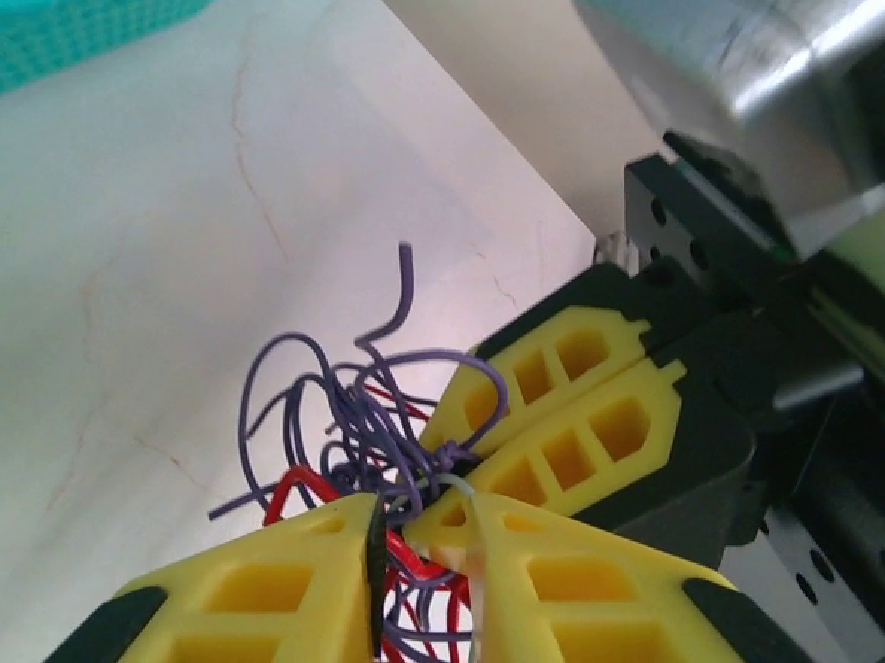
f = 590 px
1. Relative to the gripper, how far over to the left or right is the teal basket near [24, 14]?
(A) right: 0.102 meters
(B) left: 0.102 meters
B
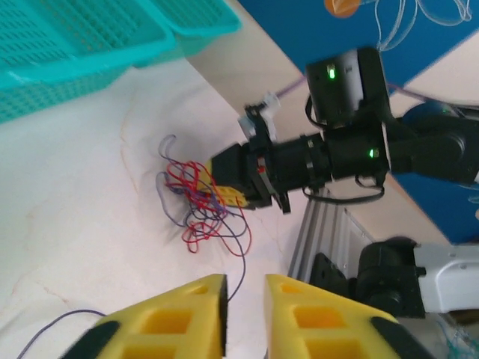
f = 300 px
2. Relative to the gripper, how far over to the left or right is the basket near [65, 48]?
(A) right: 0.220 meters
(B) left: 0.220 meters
B
